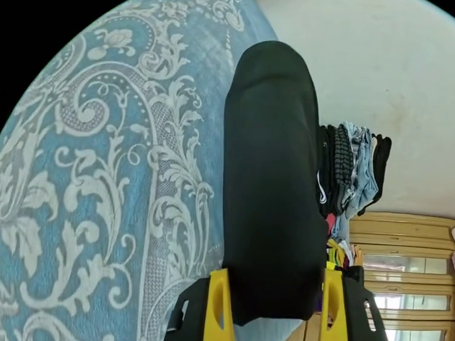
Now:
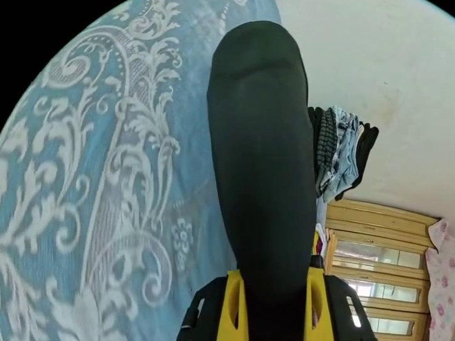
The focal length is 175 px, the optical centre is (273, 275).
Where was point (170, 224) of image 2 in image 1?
[212, 267]
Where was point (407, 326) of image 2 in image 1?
[439, 335]
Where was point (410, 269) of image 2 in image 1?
[438, 275]
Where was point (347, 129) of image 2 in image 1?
[361, 143]
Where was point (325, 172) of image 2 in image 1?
[345, 190]
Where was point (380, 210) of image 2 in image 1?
[402, 219]
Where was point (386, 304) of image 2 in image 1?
[417, 315]
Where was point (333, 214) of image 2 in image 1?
[357, 229]
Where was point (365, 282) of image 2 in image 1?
[393, 294]
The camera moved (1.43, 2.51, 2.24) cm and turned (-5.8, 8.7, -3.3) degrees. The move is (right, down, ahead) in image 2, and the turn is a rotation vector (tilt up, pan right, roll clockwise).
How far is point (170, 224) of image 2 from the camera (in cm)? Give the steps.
Match in image 1: (212, 267)
Lens distortion: too large to triangulate
Estimated depth: about 19.6 cm
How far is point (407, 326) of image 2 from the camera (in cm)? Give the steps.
Match in image 1: (439, 335)
Lens distortion: too large to triangulate
Estimated depth: about 199.5 cm
